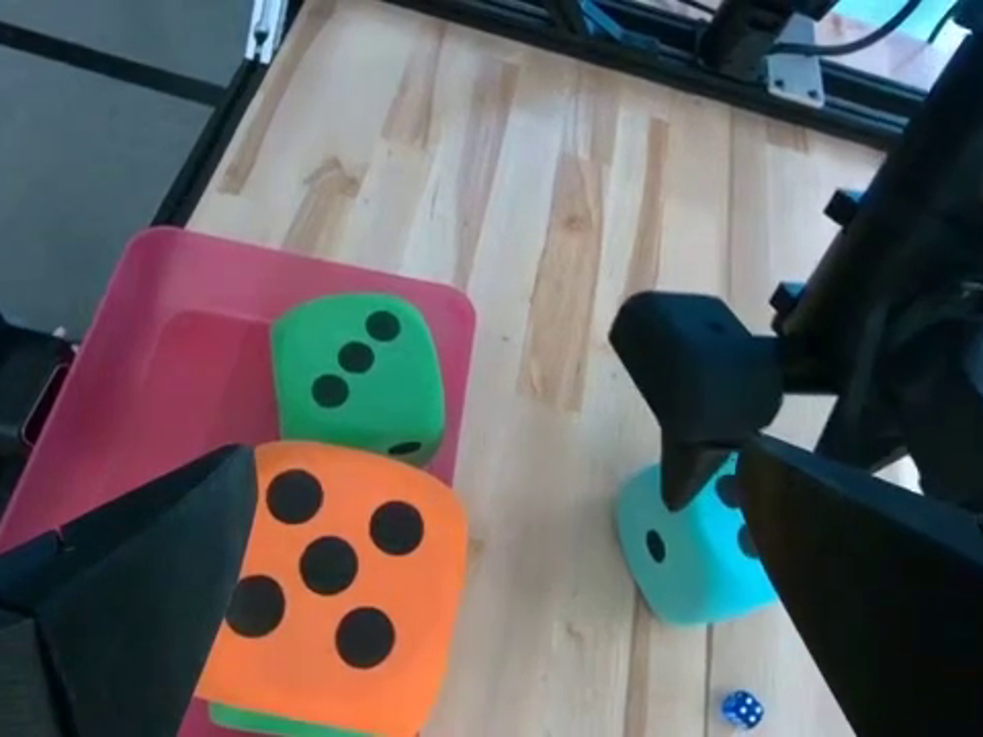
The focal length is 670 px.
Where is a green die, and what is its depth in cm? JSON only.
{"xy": [359, 381], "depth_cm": 31.1}
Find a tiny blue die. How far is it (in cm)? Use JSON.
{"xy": [742, 707], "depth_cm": 34.6}
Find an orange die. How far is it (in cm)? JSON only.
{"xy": [326, 658], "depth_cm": 18.7}
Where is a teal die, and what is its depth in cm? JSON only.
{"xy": [691, 553], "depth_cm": 31.5}
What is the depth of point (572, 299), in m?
0.454
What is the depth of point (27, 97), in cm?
144.2
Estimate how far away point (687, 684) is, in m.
0.355
